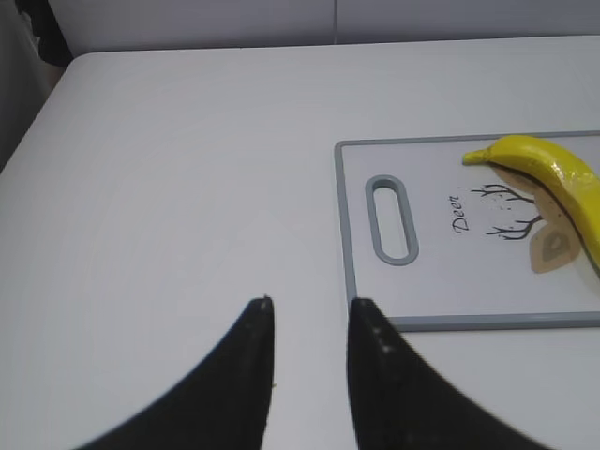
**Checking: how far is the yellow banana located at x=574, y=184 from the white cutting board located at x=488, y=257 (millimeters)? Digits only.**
105

